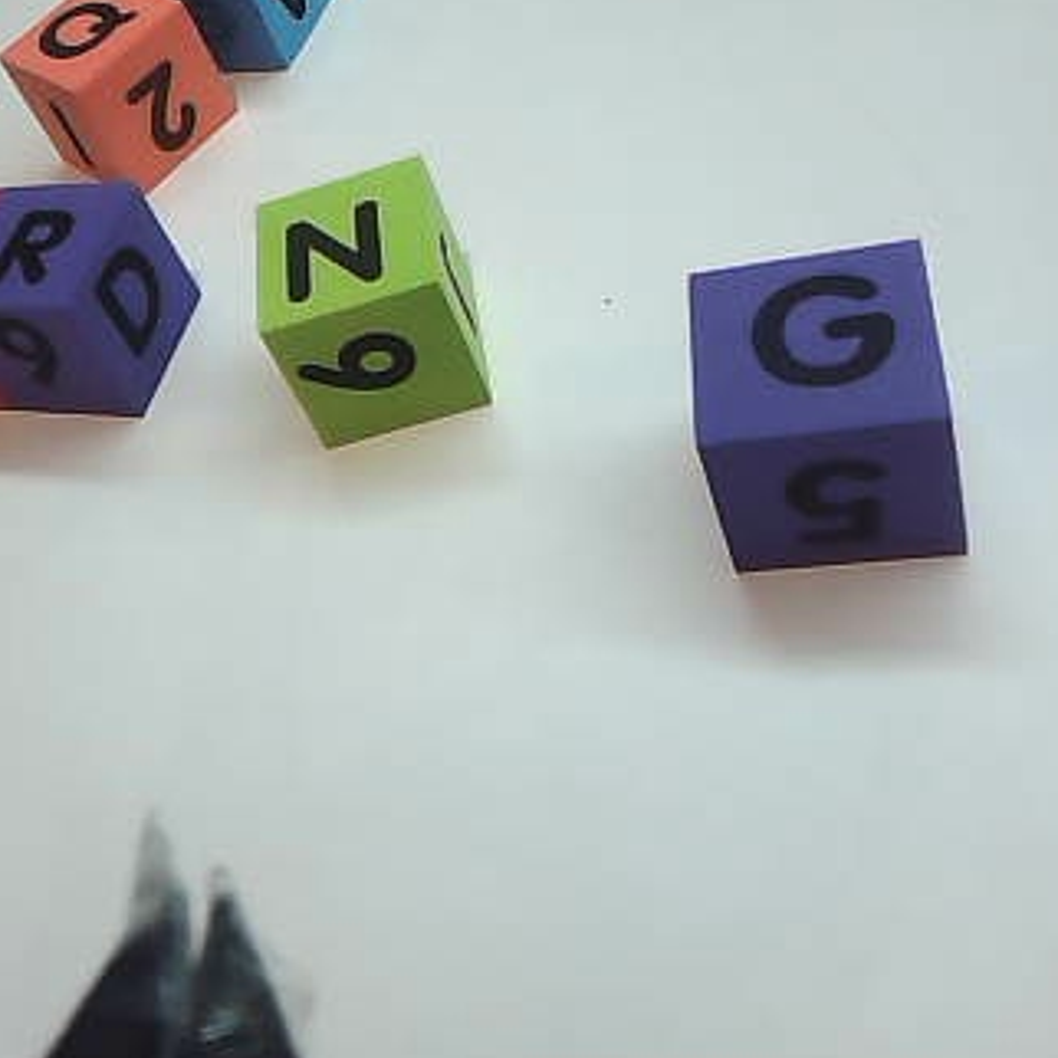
Suppose this photo were printed on window glass so it reads correctly from indoors. Seen from indoors, is the purple end block at [819, 386] to the right or left of the orange block at [119, 80]?
a) right
b) left
Answer: a
If a vertical line swept across the image from right to left, which would it hit last: the orange block at [119, 80] or the purple end block at [819, 386]?
a) the orange block
b) the purple end block
Answer: a
Sweeping your gaze down the frame from its upper edge, which would you notice first, the purple end block at [819, 386] or the orange block at [119, 80]?
a) the purple end block
b) the orange block
Answer: b
